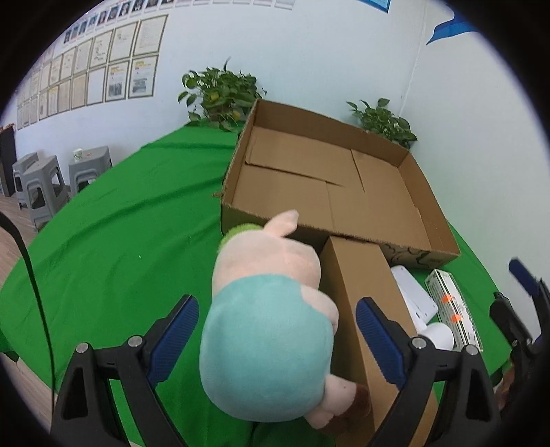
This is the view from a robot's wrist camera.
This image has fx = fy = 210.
So how far away from us is point column 211, row 199 in this picture in metres?
0.355

Can you tell if point column 235, row 91 is closer to the camera than point column 392, row 191? (yes/no)
No

Determine whether point column 204, row 172 is positioned farther from the camera than the plush pig. (yes/no)
Yes

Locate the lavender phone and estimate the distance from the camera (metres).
Not in this picture

